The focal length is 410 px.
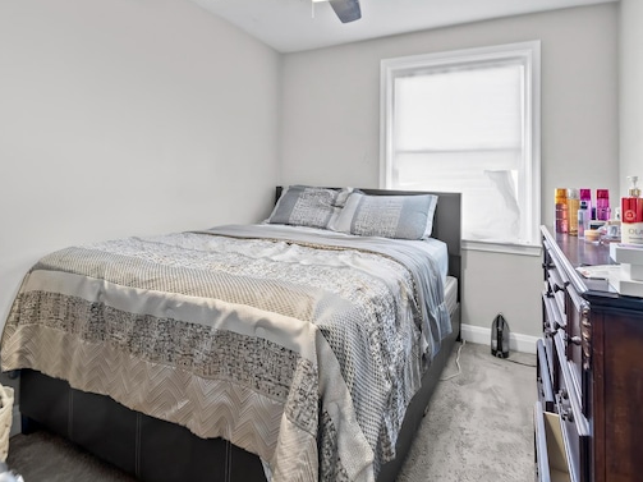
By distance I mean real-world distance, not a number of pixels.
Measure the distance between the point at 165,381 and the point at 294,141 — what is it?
9.76ft

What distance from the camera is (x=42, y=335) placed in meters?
1.81

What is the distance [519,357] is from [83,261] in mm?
2917

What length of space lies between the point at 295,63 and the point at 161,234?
7.26ft

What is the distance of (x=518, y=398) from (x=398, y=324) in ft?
4.29

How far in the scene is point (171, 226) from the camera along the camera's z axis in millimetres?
2879

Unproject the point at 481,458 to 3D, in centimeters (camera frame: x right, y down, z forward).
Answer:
(72, 99, 185)

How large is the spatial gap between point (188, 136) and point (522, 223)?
259 centimetres

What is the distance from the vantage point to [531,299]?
311 cm

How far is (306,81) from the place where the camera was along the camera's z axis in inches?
153

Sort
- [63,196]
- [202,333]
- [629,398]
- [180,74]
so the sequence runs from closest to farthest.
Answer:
[629,398] < [202,333] < [63,196] < [180,74]

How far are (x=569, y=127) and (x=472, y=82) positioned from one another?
0.78 m

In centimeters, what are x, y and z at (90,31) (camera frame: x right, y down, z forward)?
(-132, -119, 229)

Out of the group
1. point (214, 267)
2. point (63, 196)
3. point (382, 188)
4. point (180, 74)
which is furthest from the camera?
point (382, 188)

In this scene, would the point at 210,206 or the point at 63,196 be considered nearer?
the point at 63,196

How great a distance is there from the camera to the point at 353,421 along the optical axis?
115cm

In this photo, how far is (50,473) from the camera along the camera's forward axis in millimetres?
1663

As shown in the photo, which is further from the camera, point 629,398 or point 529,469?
point 529,469

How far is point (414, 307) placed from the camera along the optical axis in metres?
1.87

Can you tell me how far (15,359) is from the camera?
185 cm

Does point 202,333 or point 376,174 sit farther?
point 376,174

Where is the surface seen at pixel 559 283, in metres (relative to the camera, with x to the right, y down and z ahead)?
(0.78, 0.14, 1.36)

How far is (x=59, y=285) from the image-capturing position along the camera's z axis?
179cm
